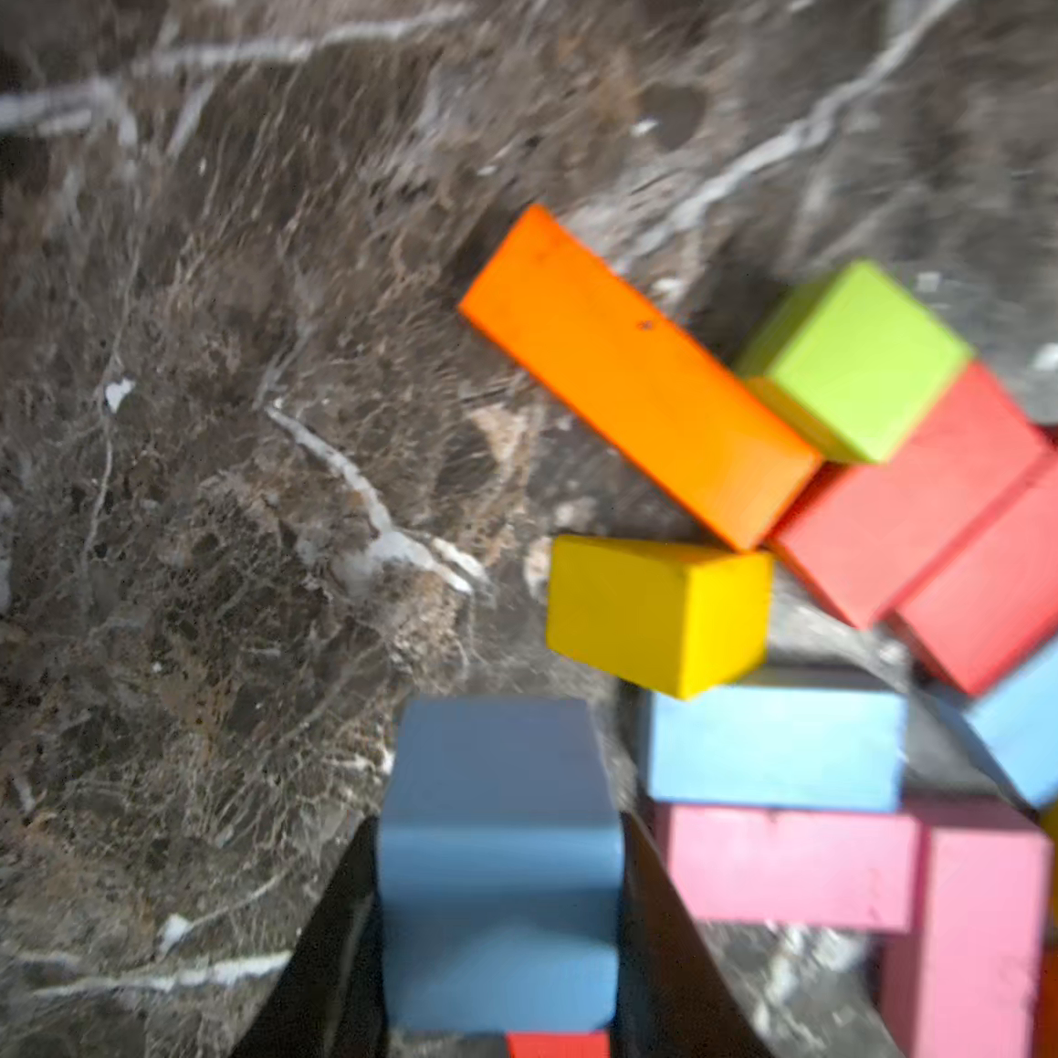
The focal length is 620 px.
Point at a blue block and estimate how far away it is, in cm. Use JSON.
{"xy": [497, 820], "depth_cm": 7.3}
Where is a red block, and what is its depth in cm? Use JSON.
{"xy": [874, 523], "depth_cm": 14.4}
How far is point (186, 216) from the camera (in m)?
0.157
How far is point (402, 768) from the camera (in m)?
0.084
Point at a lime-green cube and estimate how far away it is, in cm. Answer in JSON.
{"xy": [850, 360], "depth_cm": 12.7}
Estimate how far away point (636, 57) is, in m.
0.151
